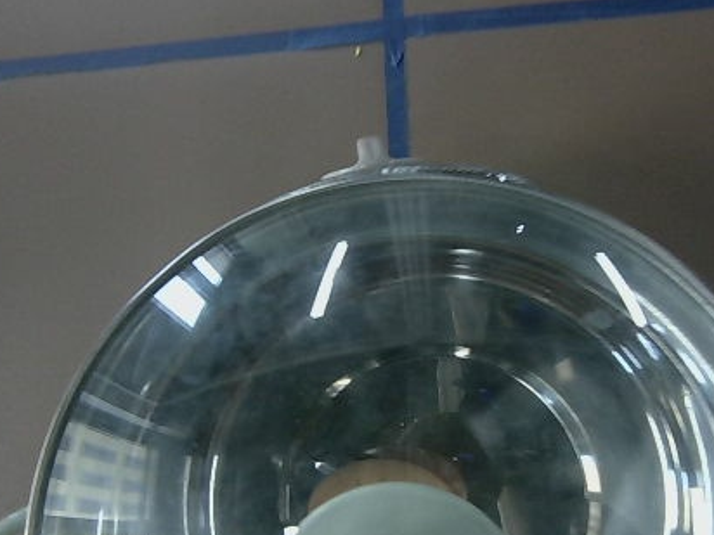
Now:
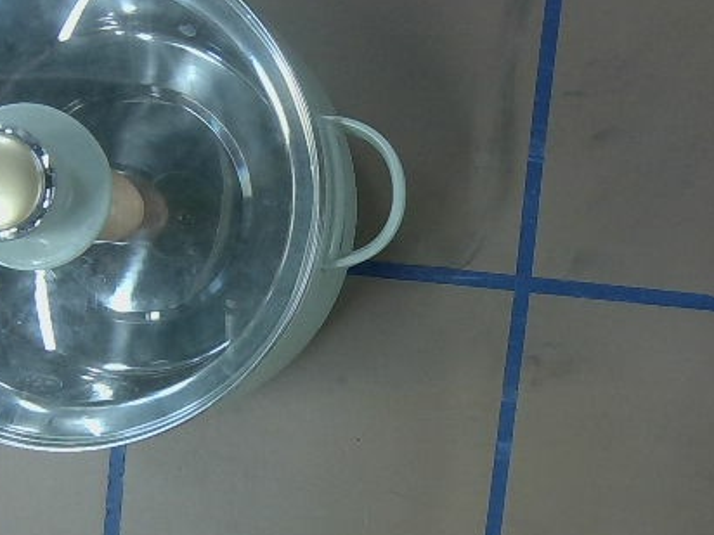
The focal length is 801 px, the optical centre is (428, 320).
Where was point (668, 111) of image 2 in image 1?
out of view
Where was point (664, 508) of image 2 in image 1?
out of view
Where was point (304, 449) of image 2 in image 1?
out of view
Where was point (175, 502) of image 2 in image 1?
out of view
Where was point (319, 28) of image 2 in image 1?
[622, 211]
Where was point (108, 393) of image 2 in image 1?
out of view
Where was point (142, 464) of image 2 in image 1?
out of view
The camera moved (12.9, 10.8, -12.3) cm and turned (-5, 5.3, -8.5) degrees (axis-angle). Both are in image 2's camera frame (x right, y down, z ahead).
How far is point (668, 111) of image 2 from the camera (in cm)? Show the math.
Same point in image 1: out of view, so can't triangulate
Depth by eye ≈ 48.9 cm
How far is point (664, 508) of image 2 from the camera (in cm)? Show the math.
Same point in image 1: out of view, so can't triangulate
Depth by eye ≈ 50.8 cm
